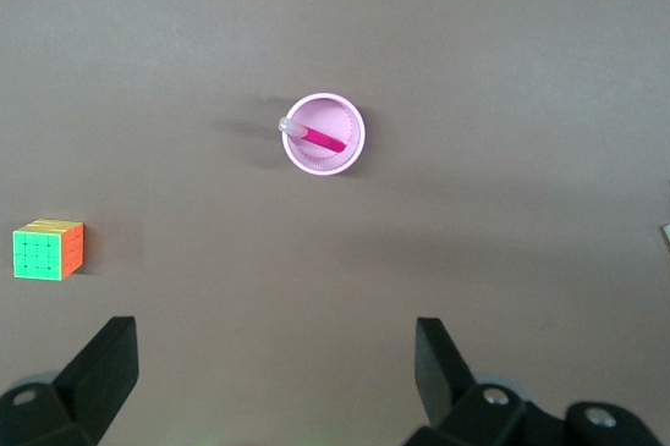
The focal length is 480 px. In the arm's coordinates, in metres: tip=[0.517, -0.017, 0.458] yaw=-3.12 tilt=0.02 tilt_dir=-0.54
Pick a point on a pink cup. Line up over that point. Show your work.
Pink cup: pixel (352, 149)
Spot straight below the gripper: (306, 189)
Gap right in the image ≈ 0.055 m
Gap up in the image ≈ 0.055 m
Image right, in the arm's axes = (cos(yaw), sin(yaw)) = (cos(-3.12), sin(-3.12)) = (-1.000, -0.022)
Image up, in the arm's axes = (-sin(yaw), cos(yaw)) = (0.022, -1.000)
Move = gap right * image right + gap up * image up = 0.055 * (-1.000, -0.022) + 0.055 * (0.022, -1.000) = (-0.054, -0.056) m
New position = tip + move = (0.517, -0.017) + (-0.054, -0.056) = (0.463, -0.073) m
Length of the move = sqrt((-0.054)^2 + (-0.056)^2) = 0.078 m
Lined up to begin with (within 0.02 m)? 0.078 >= 0.02, so no
